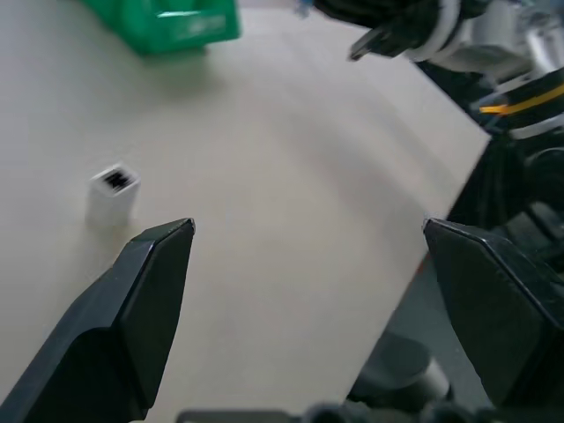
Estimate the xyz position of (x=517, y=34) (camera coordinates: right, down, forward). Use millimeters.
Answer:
(201, -152, 293)

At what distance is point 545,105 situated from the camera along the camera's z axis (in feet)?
1.041

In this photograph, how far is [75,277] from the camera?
0.575ft

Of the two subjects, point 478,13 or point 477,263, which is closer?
point 477,263

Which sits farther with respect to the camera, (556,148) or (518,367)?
(556,148)

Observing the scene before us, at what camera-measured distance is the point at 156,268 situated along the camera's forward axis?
0.241 ft

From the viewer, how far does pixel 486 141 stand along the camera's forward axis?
59.4cm

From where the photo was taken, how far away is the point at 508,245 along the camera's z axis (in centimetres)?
7.6

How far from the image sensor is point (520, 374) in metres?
0.065

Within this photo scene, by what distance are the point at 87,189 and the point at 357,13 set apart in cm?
23.8

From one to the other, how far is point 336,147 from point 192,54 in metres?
0.171

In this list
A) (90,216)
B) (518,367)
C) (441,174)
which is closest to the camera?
(518,367)

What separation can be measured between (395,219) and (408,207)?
3.4cm

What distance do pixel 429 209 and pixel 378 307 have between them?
0.532 ft

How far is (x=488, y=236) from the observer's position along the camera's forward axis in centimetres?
7.9

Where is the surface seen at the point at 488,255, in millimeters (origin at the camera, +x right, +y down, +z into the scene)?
(44, 9, 74)

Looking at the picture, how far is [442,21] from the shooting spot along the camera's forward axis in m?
0.271

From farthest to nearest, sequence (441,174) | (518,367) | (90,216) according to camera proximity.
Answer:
(441,174)
(90,216)
(518,367)

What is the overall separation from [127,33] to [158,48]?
0.097ft

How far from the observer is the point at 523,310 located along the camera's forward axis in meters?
0.064

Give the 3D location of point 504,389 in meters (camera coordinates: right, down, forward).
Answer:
(0.044, 0.035, 0.068)

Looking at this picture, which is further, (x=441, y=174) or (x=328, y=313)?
(x=441, y=174)
